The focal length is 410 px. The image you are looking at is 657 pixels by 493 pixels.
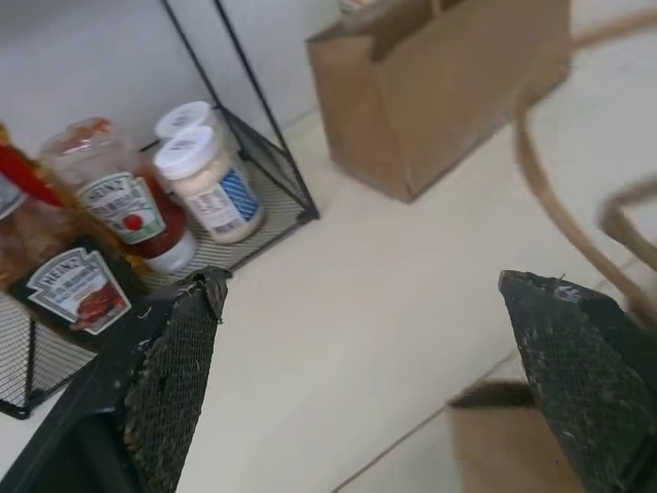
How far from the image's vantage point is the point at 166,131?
0.387m

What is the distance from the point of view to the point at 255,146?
459 mm

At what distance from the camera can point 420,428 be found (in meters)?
0.230

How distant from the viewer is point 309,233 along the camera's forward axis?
0.381 metres

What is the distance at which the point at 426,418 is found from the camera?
0.233 meters

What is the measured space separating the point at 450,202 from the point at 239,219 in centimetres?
19.1

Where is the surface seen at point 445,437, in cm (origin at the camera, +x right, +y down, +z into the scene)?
(6.4, 10.4, 22.3)

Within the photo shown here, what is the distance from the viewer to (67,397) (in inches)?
2.36

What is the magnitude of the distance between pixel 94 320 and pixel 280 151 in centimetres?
21.1

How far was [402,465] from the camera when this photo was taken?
0.220 m

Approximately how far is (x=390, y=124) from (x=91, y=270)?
0.262 m

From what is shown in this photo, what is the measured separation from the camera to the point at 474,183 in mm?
352

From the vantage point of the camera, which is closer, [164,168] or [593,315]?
[593,315]

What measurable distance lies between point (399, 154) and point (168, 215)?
0.709 ft

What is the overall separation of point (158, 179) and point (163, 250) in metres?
0.067

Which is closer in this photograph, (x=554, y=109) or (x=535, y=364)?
(x=535, y=364)

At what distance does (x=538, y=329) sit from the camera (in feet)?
0.283

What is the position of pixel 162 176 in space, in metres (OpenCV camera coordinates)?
(-0.145, -0.064, 0.350)

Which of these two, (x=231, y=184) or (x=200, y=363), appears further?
(x=231, y=184)

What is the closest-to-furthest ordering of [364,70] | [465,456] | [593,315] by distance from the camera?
[593,315]
[465,456]
[364,70]

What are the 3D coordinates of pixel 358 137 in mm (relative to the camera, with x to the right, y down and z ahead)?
(26, -98, 352)

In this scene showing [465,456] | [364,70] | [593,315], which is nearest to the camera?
[593,315]

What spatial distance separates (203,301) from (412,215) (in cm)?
28.4
